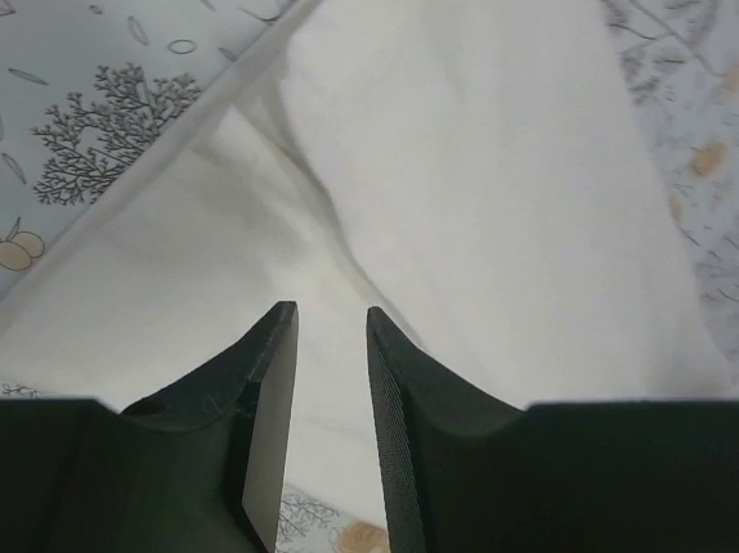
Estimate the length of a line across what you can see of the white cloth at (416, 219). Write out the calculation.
Actual size ≈ 27.1 cm
Edge pixels: (4, 373), (639, 136)
Apparent size = √((639 - 4)² + (373 - 136)²) = 678 px
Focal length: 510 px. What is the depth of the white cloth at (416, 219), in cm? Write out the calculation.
Distance from the camera = focal length × actual size / apparent size = 510 × 27.1 / 678 = 20.4 cm
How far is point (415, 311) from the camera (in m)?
0.226
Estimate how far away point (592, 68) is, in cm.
19.6
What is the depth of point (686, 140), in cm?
23.3
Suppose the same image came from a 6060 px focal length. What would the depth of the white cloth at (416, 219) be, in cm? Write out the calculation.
Distance from the camera = focal length × actual size / apparent size = 6060 × 27.1 / 678 = 242.2 cm
